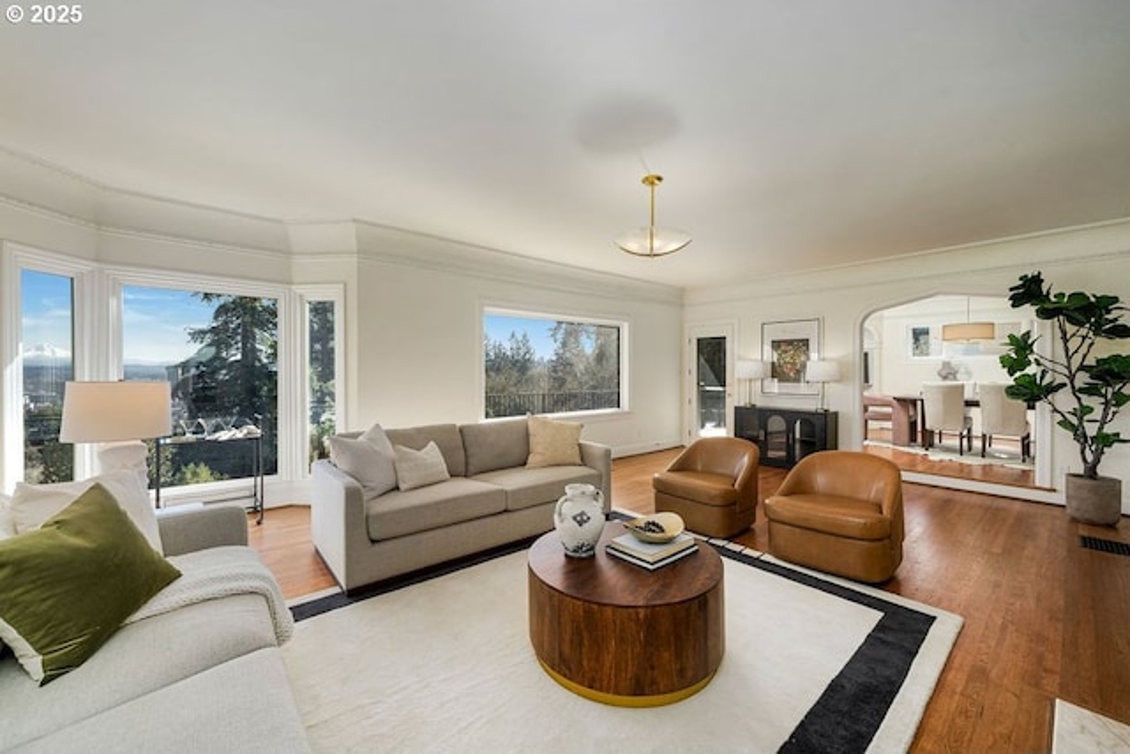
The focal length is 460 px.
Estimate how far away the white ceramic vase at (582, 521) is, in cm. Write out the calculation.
Edge pixels: (579, 483), (579, 558)
Actual size: about 36.3 cm
Size in the image = 558 - 483 = 75 px
Distance = focal length * actual size / size in the image = 460 * 36.3 / 75 = 222.6 cm
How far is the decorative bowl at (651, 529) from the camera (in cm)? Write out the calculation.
Edge pixels: (628, 531), (685, 525)
Actual size: about 28.9 cm
Size in the image = sqrt((685 - 628)^2 + (531 - 525)^2) = 57 px
Distance = focal length * actual size / size in the image = 460 * 28.9 / 57 = 233.2 cm
